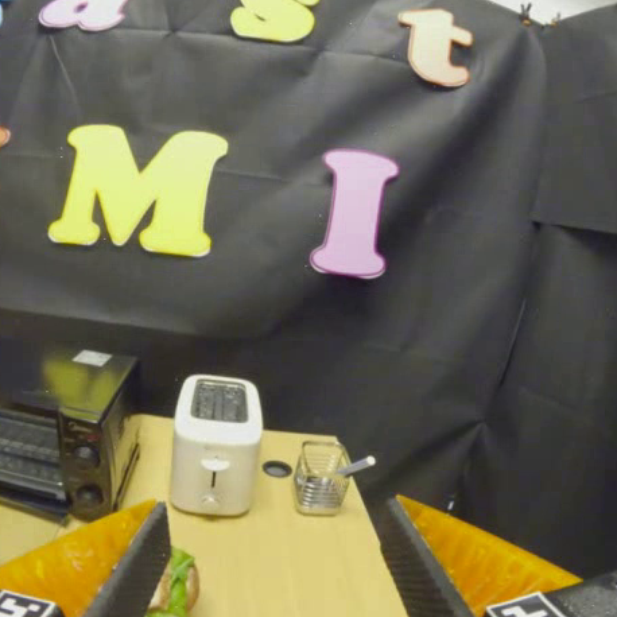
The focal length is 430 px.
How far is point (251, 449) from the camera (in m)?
0.572
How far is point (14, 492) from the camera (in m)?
0.496
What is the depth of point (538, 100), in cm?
75.0
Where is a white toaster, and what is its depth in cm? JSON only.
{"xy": [214, 456], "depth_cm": 55.9}
